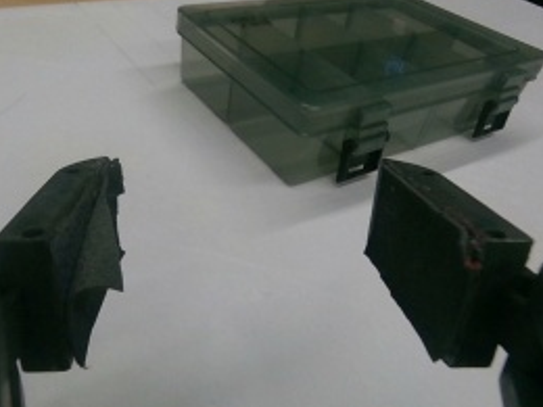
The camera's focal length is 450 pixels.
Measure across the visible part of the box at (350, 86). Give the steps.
Real size ≈ 21.0 cm
Endpoints: (200, 97), (535, 73)
Size in the image = √((535 - 200)² + (97 - 73)²) = 336 px
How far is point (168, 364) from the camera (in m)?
0.15
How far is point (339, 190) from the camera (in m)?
0.23
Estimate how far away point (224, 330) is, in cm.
16.5
